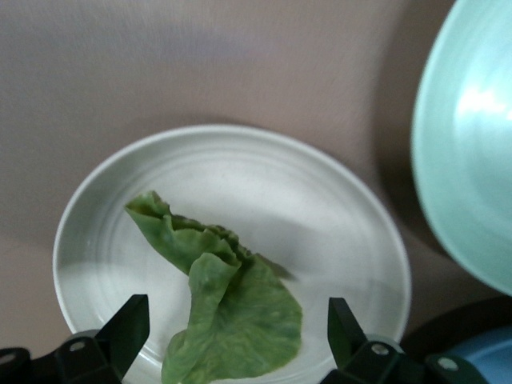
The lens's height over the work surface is 16.7 centimeters.
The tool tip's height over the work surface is 3.4 centimeters.
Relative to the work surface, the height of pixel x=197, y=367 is 2.6 centimeters.
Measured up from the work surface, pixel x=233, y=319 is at 2.0 centimeters.
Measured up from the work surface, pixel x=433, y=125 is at 2.0 centimeters.
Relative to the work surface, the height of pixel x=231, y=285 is 1.8 centimeters.
